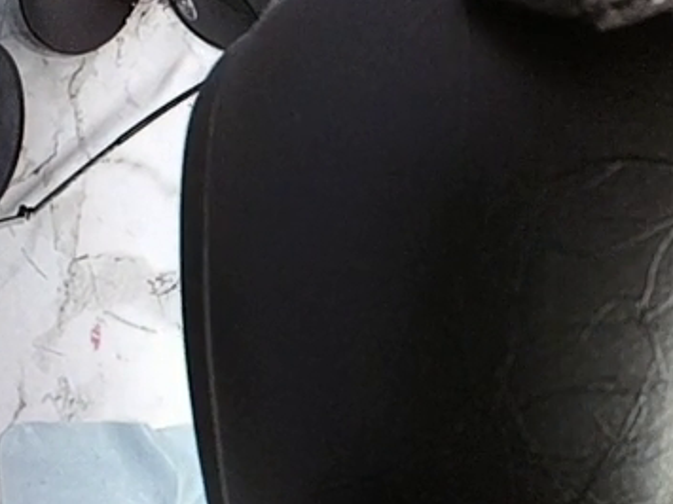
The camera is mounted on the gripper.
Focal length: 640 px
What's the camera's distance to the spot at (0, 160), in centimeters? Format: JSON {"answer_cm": 19.1}
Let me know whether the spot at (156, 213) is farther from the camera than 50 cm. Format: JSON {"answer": false}
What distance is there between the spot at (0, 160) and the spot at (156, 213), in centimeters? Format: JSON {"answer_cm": 7.9}
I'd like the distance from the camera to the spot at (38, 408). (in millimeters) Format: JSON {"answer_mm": 210}
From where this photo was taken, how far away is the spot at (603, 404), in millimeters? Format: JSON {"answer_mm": 59}
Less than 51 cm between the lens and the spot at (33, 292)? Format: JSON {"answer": true}
